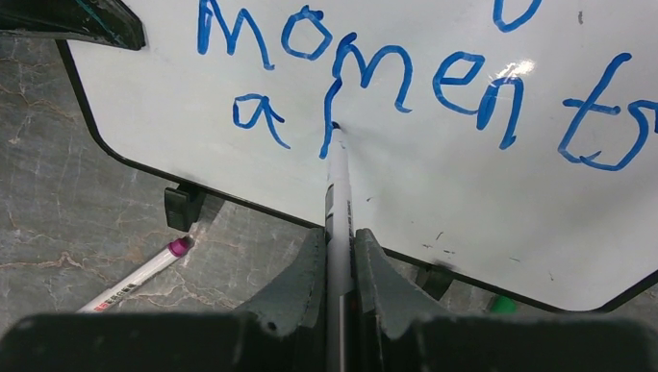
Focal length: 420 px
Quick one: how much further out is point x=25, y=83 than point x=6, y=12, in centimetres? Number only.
9.7
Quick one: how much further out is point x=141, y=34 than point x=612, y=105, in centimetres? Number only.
3.9
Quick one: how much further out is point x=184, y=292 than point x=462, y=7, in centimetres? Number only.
13.8
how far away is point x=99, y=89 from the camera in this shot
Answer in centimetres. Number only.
20.9
